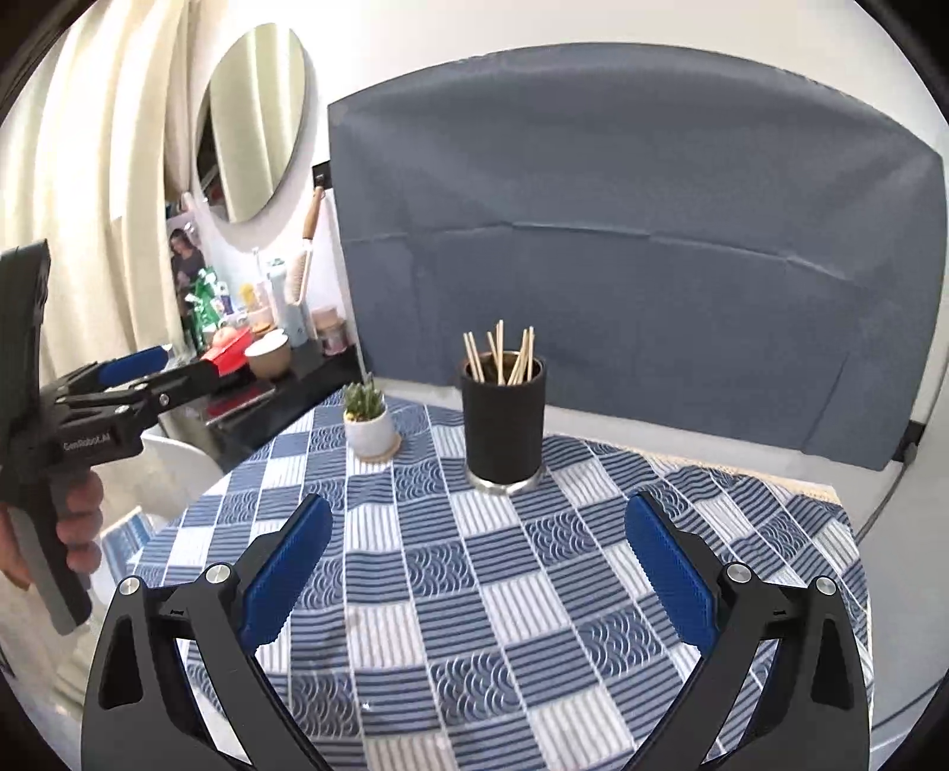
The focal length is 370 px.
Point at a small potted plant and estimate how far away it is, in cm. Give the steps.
Position in the image: (373, 440)
Endpoints: (351, 384), (382, 460)
Apparent size = sqrt((382 - 351)^2 + (460 - 384)^2) = 82 px
True size: about 12.3 cm
Depth = focal length * true size / apparent size = 370 * 12.3 / 82 = 55.5 cm
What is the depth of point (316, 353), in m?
0.764
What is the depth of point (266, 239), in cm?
74.9
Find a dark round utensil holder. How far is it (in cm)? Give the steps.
Position in the image: (502, 416)
Endpoints: (464, 419), (543, 421)
Apparent size = sqrt((543 - 464)^2 + (421 - 419)^2) = 79 px
True size: about 9.7 cm
Depth = focal length * true size / apparent size = 370 * 9.7 / 79 = 45.4 cm
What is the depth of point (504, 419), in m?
0.419
